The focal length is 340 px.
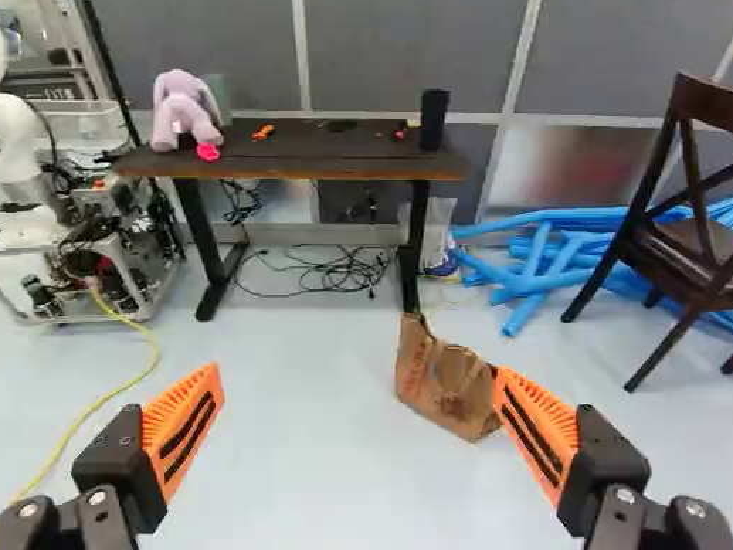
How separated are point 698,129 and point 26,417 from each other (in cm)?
285.4

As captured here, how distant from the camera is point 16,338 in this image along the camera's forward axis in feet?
4.258

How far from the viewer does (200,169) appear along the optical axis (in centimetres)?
102.5

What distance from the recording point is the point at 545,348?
4.311 feet

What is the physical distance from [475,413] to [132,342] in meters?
1.300

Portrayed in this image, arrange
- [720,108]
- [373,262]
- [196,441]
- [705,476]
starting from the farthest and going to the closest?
[373,262]
[705,476]
[720,108]
[196,441]

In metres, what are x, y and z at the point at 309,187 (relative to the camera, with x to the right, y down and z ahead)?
(-0.284, -0.429, 1.725)

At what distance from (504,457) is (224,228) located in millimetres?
1658

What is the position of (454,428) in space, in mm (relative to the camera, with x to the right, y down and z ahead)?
(270, 475, 1011)

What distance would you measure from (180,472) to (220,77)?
155.8 centimetres

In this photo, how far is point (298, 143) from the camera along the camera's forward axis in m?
1.216

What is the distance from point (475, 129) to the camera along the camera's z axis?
1.586m

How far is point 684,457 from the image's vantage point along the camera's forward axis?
97.3 cm

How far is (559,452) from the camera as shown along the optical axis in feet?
0.390

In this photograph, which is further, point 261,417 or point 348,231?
point 348,231

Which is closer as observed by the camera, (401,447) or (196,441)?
(196,441)

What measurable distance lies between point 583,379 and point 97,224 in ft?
6.014

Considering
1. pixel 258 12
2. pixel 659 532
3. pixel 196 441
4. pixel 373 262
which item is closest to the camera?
pixel 659 532

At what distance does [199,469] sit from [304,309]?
2.355ft

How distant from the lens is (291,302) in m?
1.511

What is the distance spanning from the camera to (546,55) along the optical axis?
4.683ft

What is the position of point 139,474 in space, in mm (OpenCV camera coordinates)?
(-76, 67, 106)

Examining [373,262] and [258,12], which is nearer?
[258,12]
